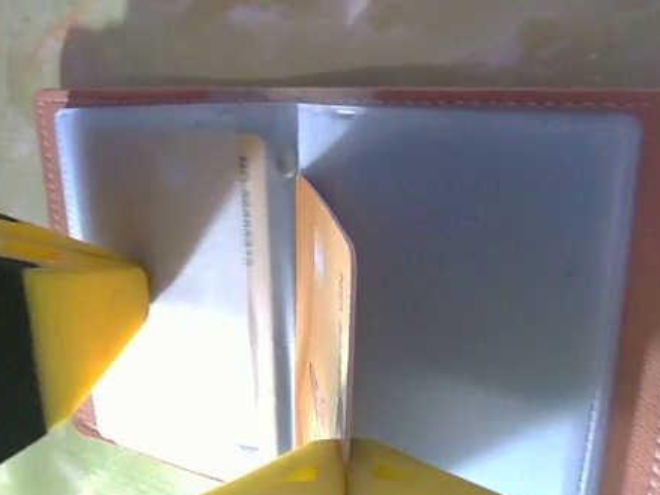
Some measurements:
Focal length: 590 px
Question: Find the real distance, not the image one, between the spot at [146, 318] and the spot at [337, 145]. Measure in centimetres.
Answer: 7.0 centimetres

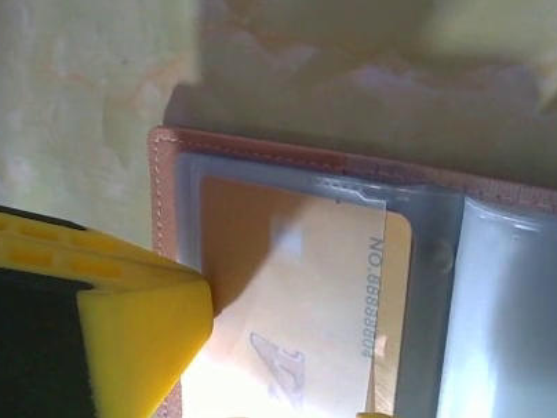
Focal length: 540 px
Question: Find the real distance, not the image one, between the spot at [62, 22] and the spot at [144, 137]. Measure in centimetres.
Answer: 4.4 centimetres

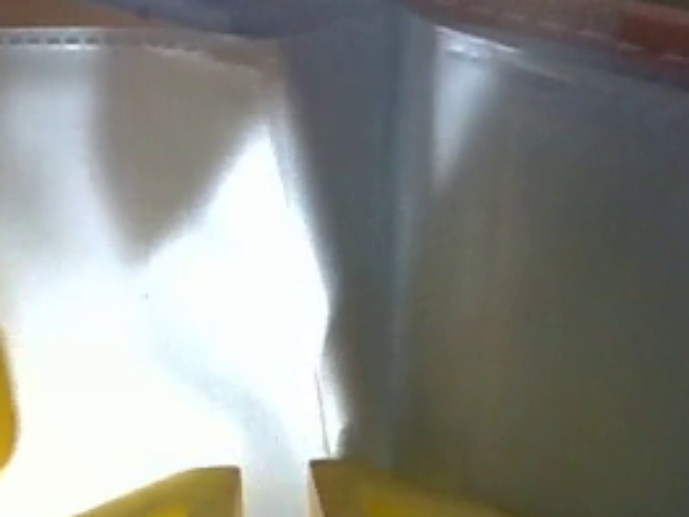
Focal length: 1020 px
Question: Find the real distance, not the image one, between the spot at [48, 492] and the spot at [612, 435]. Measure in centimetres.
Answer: 6.6 centimetres

